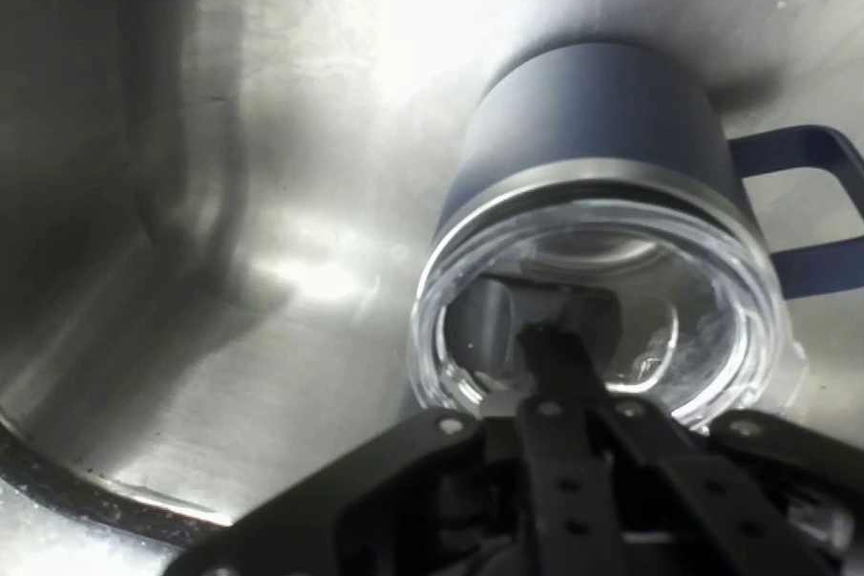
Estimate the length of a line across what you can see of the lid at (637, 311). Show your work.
Physical span: about 8.5 cm
Edges: (419, 297), (787, 321)
Apparent span = sqrt((787 - 419)^2 + (321 - 297)^2) = 369 px
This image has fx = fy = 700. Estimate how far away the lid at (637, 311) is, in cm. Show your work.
Distance = focal length * physical span / apparent span = 700 * 8.5 / 369 = 16.1 cm
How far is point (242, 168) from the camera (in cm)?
27.0
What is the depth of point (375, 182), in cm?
27.5
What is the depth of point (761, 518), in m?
0.091
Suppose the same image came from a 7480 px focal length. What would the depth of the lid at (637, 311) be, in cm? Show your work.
Distance = focal length * physical span / apparent span = 7480 * 8.5 / 369 = 172.3 cm
